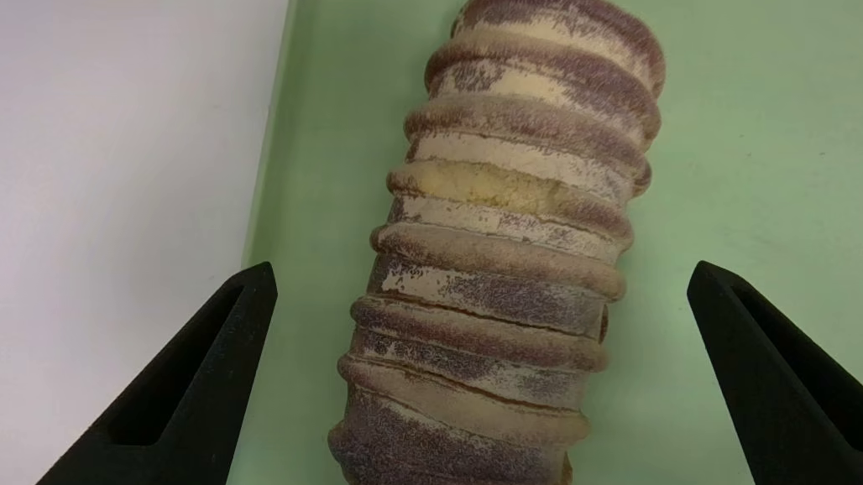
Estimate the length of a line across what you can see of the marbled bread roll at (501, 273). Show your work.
Real size ≈ 6.5 cm
Opposite edges: (371, 239), (612, 302)
Apparent size = √((612 - 371)² + (302 - 239)²) = 249 px
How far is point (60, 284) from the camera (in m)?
0.200
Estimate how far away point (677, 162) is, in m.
0.164
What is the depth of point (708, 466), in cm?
15.9
